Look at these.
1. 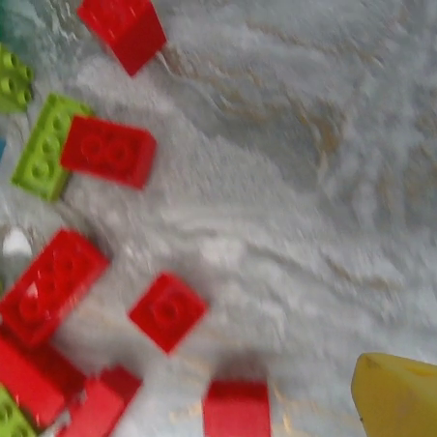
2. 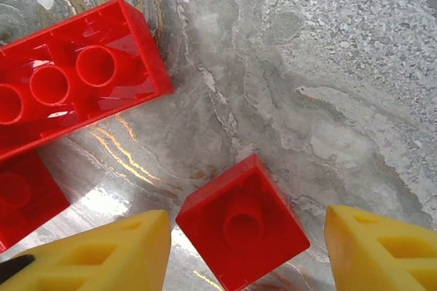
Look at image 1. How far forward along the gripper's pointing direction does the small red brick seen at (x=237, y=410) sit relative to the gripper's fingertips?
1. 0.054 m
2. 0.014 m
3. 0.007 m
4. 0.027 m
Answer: 1
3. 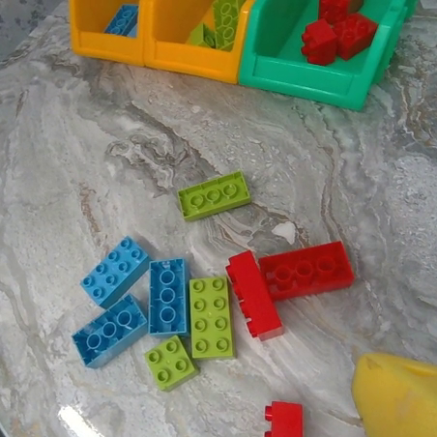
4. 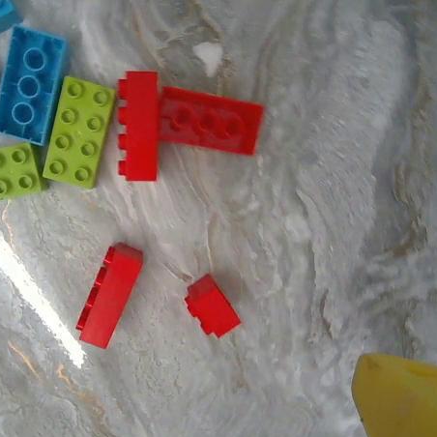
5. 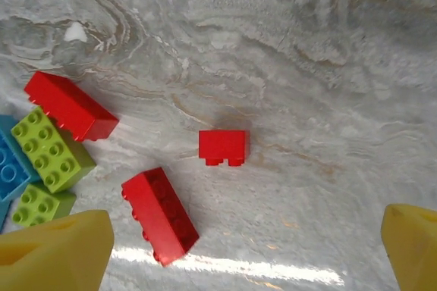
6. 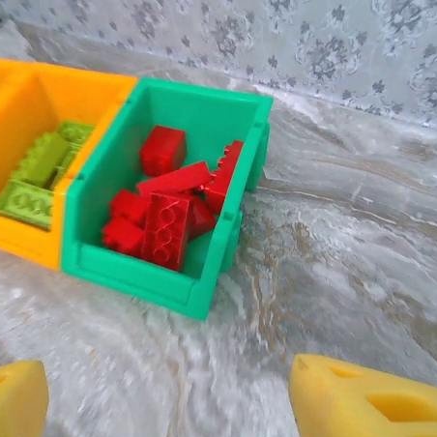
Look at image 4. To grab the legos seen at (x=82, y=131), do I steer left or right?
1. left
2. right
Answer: 1
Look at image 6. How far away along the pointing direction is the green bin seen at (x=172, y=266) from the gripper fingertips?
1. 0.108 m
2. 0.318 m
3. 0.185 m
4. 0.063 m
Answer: 3
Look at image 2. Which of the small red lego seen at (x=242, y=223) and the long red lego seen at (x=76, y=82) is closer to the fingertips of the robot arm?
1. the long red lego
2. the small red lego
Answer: 2
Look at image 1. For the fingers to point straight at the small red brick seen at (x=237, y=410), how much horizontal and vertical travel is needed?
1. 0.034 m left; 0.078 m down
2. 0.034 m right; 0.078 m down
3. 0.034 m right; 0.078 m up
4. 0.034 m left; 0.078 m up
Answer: 2
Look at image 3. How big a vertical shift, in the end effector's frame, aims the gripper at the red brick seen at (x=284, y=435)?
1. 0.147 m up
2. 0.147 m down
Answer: 2
